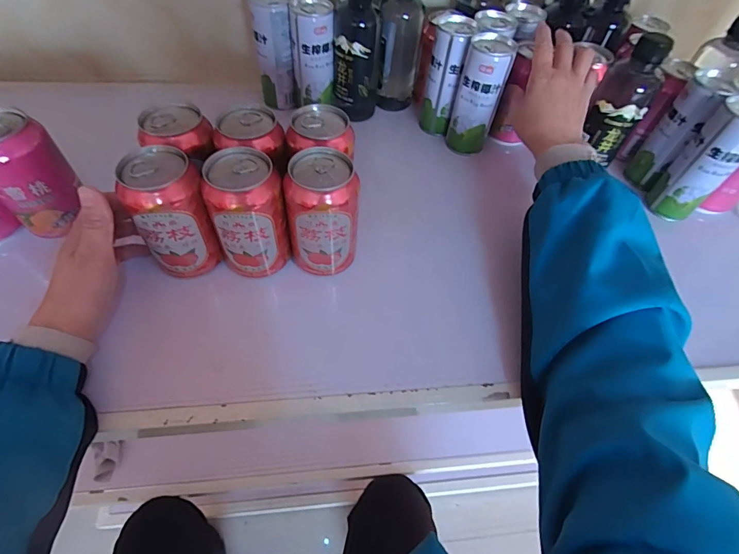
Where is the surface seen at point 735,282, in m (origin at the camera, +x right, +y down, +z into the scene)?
(0.529, 0.008, 0.568)

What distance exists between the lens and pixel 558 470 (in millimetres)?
260

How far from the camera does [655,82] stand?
0.413 meters

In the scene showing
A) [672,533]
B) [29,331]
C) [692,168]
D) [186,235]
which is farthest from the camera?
[692,168]

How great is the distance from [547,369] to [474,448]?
44.9cm

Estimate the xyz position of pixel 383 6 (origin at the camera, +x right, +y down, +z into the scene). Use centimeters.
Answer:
(1.7, -33.6, 48.9)

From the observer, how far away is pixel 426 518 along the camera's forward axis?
0.574 meters

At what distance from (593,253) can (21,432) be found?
0.415 meters

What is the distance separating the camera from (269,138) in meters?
0.350

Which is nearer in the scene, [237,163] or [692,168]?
[237,163]

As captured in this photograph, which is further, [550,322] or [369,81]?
[369,81]

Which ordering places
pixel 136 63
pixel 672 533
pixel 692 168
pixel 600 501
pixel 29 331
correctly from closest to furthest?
pixel 672 533
pixel 600 501
pixel 29 331
pixel 692 168
pixel 136 63

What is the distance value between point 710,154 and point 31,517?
0.658 m

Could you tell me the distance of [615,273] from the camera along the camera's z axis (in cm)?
30.7

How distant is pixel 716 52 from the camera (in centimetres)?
45.9

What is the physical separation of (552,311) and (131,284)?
0.378 meters

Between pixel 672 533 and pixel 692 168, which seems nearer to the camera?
pixel 672 533

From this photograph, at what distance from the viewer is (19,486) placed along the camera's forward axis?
0.243 m

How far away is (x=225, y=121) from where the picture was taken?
35.5 centimetres

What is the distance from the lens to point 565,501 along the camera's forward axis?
0.802 feet

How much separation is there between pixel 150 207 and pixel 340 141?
0.166 metres

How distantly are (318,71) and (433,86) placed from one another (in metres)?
0.147

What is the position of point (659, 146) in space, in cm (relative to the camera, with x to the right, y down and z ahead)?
(35.0, -15.7, 47.5)
